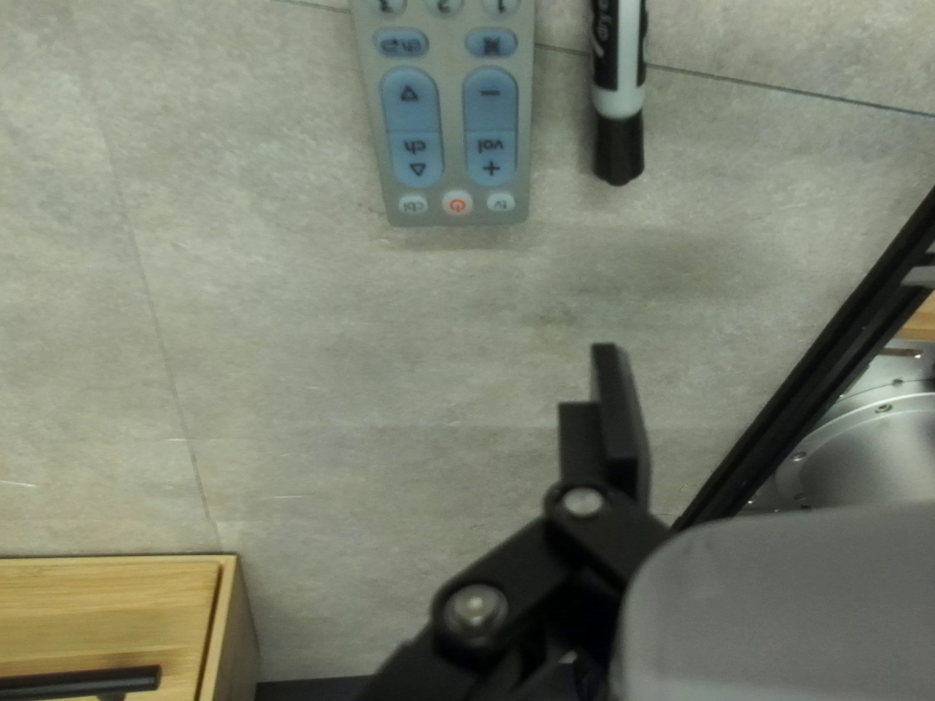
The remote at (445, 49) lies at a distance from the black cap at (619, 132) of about six centimetres.
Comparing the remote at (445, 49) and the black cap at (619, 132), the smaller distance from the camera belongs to the remote.
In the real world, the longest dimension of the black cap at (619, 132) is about two centimetres.
